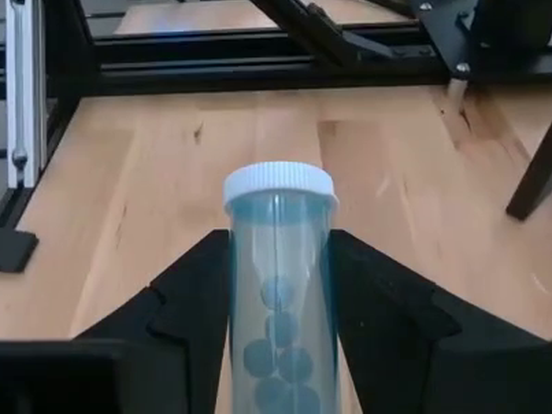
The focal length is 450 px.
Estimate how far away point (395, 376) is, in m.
0.070
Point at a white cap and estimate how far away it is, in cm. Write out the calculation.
Position in the image: (266, 176)
Edge pixels: (224, 186), (332, 182)
Apparent size = sqrt((332 - 224)**2 + (186 - 182)**2) = 108 px
Physical size ~ 2.5 cm
Distance = focal length * physical size / apparent size = 450 * 2.5 / 108 = 10.4 cm
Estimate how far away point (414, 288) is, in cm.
7.3
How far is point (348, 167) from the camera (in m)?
0.297
